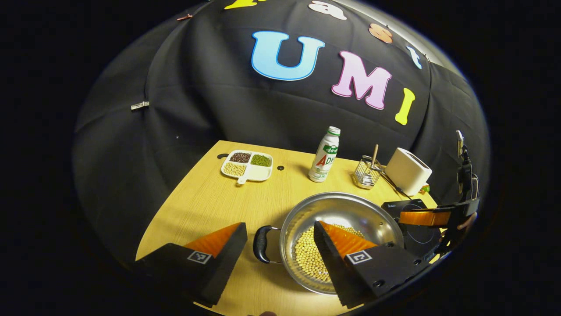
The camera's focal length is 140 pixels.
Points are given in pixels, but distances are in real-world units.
Question: How far do you reckon the point at (258, 259) is from the point at (248, 236)?
Answer: 10.9cm

Question: Compute the depth of the point at (330, 118) in camera coordinates.
Answer: 64.9cm

Question: Need the farther of the point at (363, 242) and the point at (258, 259) from the camera.
Answer: the point at (258, 259)

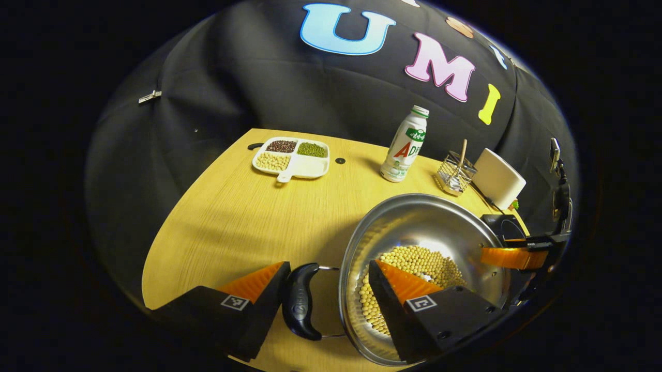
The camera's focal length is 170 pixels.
Question: How far do you reckon the point at (281, 296) is from the point at (293, 308)?
Answer: 1.6cm

Question: Compute the depth of the point at (293, 308) in camera coordinates.
Answer: 8.2cm

Question: Need the farther of the point at (284, 81) and the point at (451, 228) from the camera.
Answer: the point at (284, 81)

